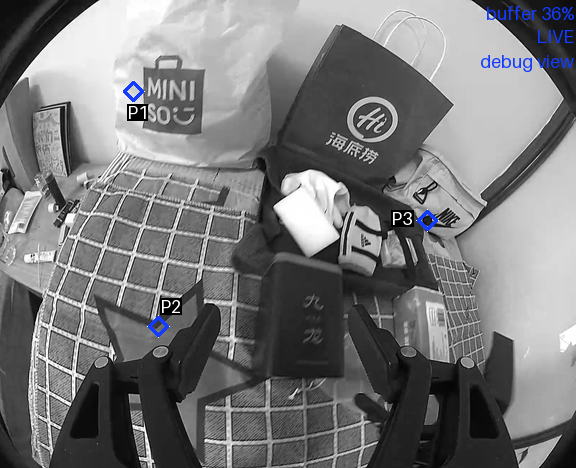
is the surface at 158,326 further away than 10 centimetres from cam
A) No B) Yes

B) Yes

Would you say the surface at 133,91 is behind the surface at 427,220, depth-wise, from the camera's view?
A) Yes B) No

B) No

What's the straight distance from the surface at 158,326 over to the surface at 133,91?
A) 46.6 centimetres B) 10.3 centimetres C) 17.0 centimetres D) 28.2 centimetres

D) 28.2 centimetres

